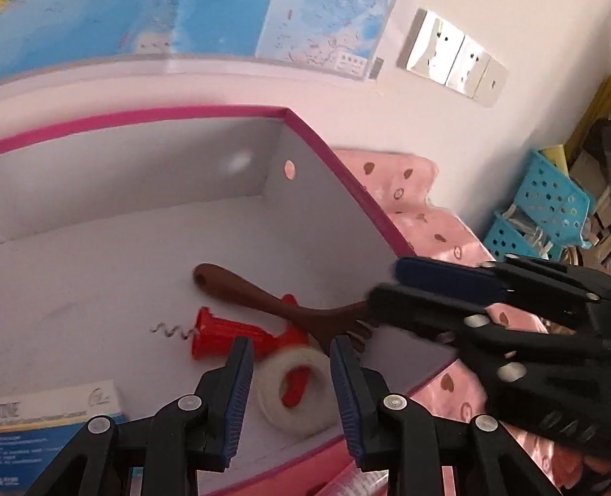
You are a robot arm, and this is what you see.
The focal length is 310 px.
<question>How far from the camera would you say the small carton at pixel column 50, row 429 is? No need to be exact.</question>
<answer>0.10 m.</answer>
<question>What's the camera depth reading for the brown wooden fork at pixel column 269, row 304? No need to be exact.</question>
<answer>0.22 m.</answer>
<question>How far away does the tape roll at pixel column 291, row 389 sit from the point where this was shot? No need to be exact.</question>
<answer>0.20 m.</answer>
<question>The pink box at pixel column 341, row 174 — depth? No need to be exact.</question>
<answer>0.22 m.</answer>
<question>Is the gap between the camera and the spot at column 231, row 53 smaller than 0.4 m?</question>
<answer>Yes.</answer>
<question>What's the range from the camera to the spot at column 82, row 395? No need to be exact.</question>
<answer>0.13 m.</answer>
